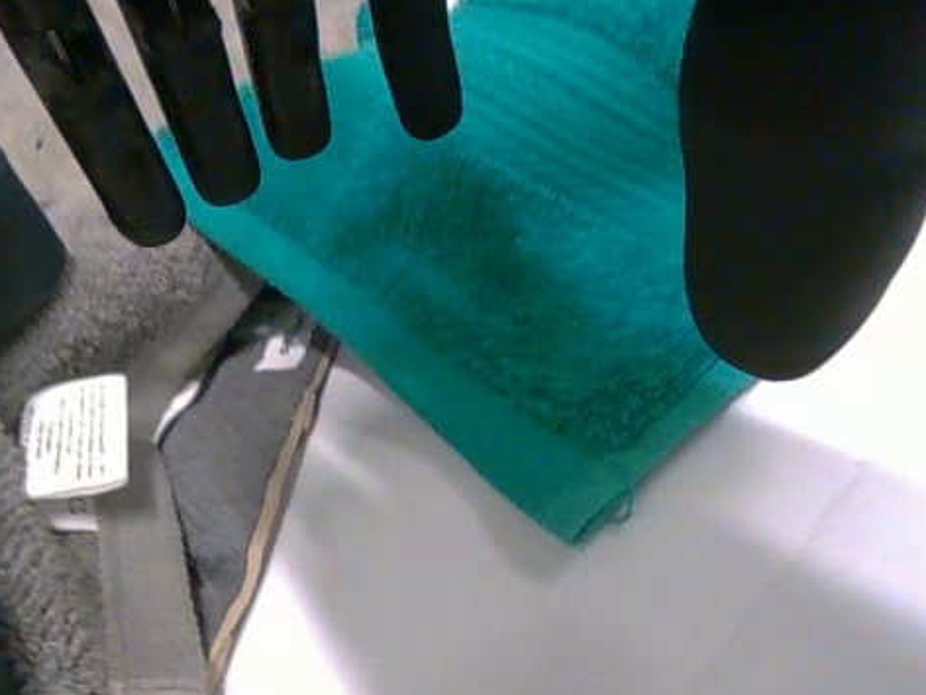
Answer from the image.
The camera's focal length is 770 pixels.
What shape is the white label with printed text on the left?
Roughly rectangular

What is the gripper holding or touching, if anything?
Its black fingers are over a teal towel and may be touching it, but it isn't clear that they are gripping it.

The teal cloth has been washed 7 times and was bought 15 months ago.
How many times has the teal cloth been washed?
7 times

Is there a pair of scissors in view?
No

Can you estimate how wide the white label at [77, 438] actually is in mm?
~27 mm.

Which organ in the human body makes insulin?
The pancreas

